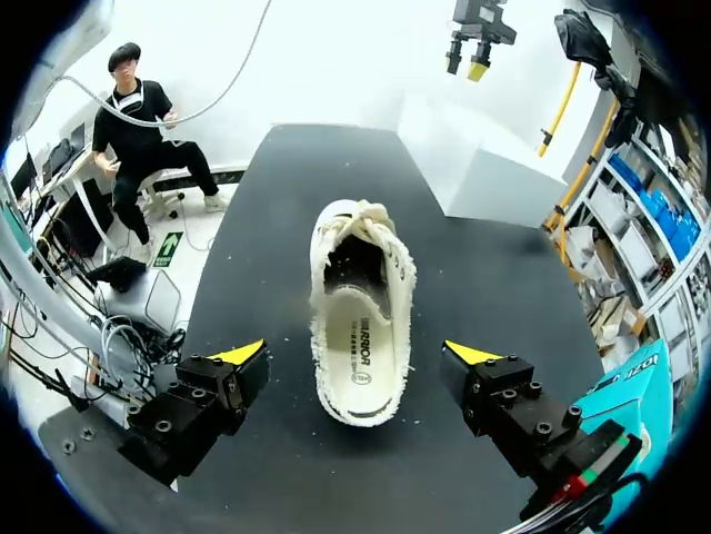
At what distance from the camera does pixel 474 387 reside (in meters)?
0.07

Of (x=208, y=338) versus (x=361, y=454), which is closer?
(x=361, y=454)

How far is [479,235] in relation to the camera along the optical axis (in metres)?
0.38

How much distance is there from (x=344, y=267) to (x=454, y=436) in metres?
0.21

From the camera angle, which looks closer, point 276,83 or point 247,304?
point 247,304

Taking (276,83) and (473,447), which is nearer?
(473,447)

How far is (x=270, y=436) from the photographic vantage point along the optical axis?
0.16 meters

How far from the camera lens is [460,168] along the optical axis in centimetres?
33.6

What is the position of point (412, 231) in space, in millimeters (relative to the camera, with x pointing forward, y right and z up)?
(354, 86, 50)

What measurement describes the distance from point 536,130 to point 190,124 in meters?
2.53

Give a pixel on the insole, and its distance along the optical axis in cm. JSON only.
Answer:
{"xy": [359, 356], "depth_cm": 19.7}

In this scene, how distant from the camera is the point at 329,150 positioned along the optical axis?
48.9 centimetres

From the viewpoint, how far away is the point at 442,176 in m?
0.39

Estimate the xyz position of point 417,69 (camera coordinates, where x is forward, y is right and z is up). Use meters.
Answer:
(0.999, 0.355, 1.155)

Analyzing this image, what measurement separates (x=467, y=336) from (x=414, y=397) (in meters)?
0.10

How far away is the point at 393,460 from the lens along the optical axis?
16.1cm

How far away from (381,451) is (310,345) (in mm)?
129

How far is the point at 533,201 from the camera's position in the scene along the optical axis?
37.3 cm
